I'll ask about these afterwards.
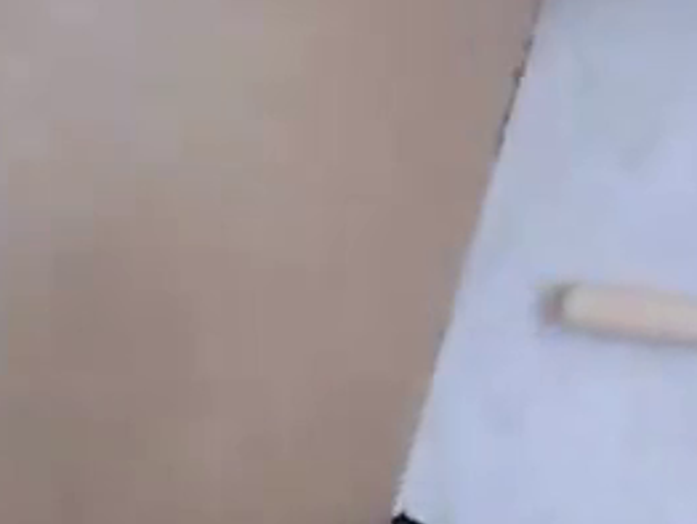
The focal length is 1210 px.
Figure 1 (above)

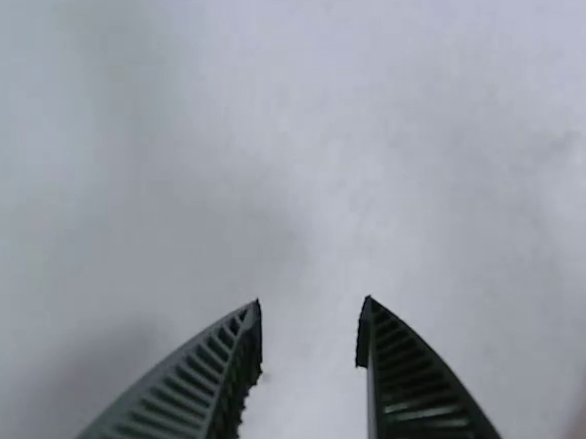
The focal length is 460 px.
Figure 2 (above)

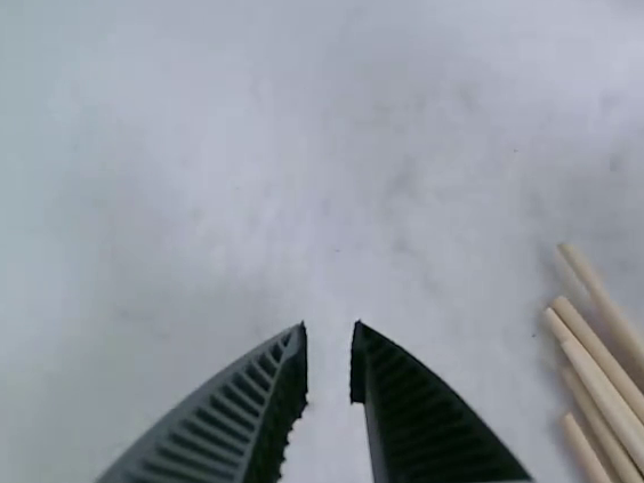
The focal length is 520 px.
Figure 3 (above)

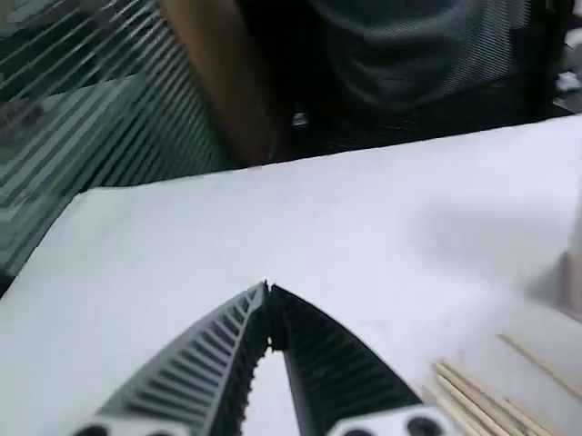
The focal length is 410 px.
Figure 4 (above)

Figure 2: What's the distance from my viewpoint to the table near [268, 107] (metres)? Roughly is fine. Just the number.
0.16

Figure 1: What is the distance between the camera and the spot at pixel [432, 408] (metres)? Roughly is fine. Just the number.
0.14

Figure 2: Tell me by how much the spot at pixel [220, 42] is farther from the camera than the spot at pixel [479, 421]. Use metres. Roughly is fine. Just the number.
0.08

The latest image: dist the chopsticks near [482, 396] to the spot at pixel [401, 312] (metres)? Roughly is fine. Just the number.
0.07

